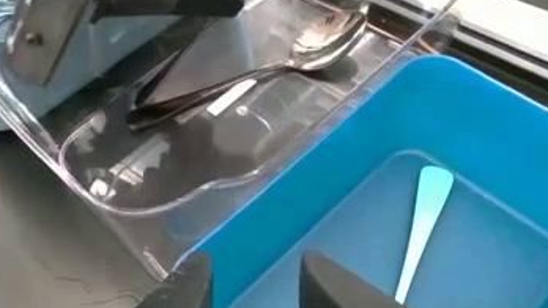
How far in the gripper's pointing direction does the light blue-handled utensil at (419, 233) lie beyond the fingertips? No need to be exact. Spell it out.

sixteen centimetres

How far in the gripper's pointing direction does the bright blue plastic bin at (443, 272) lie beyond the fingertips? No need to be exact. Spell it out.

fourteen centimetres

The gripper needs to line up with the light blue-handled utensil at (419, 233); what side-to-side move does that take? No need to be exact. Spell it out.

right by ten centimetres

how much left or right till im lined up with the bright blue plastic bin at (443, 272)
No need to be exact. Spell it out.

right by eleven centimetres

